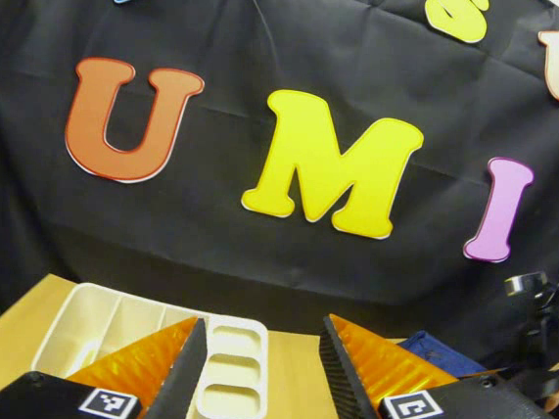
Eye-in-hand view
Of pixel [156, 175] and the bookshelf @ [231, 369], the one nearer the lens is the bookshelf @ [231, 369].
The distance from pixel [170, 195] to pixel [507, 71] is eighty-nine centimetres.
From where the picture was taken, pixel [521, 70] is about fifty-six centimetres away.
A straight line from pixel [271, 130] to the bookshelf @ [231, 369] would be fifty centimetres long.
